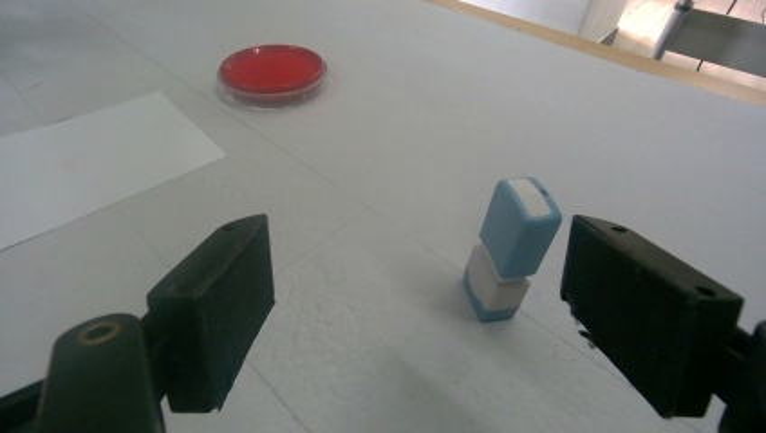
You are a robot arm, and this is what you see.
Query: The blue-white block at pixel (523,221) width, in cm? Reply in plain English.
Result: Side to side, the width of the blue-white block at pixel (523,221) is about 2.5 centimeters.
Query: Depth of the paper from the viewer, in cm? Reply in plain English.
Result: From the lens, the paper is about 22.7 centimeters away.
Query: Which is the more faraway one, the round red dish or the blue-white block at pixel (523,221)? Reply in plain English.
Result: Of the round red dish and the blue-white block at pixel (523,221), the one sitting further away is the round red dish.
